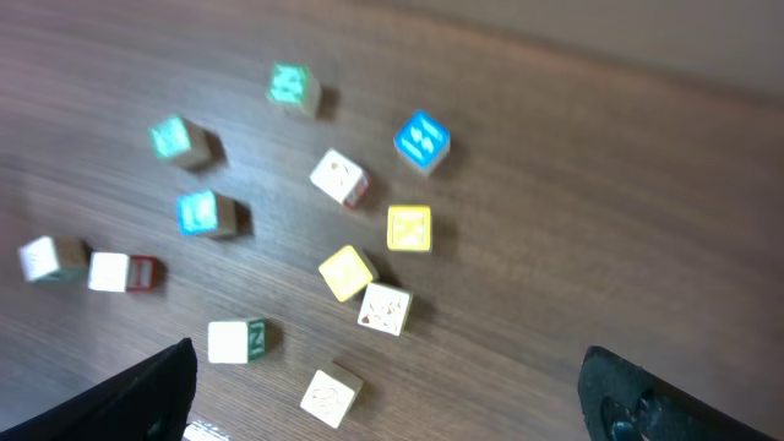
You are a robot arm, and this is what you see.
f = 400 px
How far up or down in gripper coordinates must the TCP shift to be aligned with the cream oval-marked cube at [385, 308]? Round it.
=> Down: 10cm
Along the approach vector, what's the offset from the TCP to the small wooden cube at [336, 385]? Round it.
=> ~13cm
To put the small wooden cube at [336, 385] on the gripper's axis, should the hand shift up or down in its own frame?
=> Down
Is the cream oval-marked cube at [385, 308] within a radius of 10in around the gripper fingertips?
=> Yes
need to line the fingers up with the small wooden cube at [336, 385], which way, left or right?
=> Left
